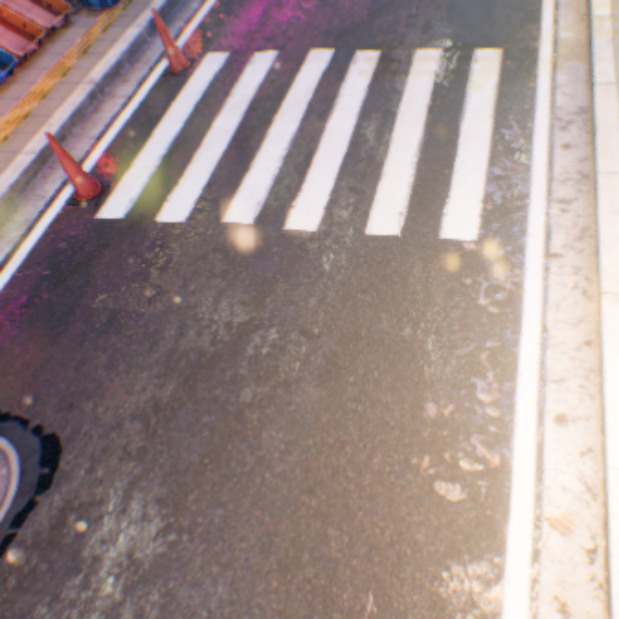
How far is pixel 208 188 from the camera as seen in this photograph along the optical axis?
255 inches

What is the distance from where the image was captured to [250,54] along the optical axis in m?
7.94

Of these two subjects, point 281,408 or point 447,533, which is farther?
point 281,408

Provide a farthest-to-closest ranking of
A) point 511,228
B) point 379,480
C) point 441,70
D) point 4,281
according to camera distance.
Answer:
point 441,70 → point 4,281 → point 511,228 → point 379,480

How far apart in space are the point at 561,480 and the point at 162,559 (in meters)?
2.74

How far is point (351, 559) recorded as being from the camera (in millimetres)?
4013

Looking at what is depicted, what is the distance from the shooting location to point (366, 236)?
5552mm

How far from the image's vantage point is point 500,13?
723 cm

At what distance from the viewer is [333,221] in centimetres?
576

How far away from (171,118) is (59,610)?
533 centimetres

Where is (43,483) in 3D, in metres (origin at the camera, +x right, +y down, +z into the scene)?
(-1.95, 1.27, 4.92)

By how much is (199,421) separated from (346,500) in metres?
1.36

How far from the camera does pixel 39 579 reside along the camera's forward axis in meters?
4.51

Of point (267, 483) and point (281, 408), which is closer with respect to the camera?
point (267, 483)

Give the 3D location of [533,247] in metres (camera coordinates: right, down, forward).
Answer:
(2.02, -0.57, 5.01)

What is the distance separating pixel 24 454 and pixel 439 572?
10.9 ft

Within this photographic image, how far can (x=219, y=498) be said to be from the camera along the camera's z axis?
14.7ft

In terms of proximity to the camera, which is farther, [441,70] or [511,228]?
[441,70]

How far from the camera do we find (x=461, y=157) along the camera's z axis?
5859mm

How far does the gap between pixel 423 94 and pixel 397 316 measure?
3130mm

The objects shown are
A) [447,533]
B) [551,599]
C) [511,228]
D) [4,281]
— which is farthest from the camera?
[4,281]

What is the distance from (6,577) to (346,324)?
294 centimetres

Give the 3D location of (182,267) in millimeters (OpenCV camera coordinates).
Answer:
(-1182, -447, 5887)
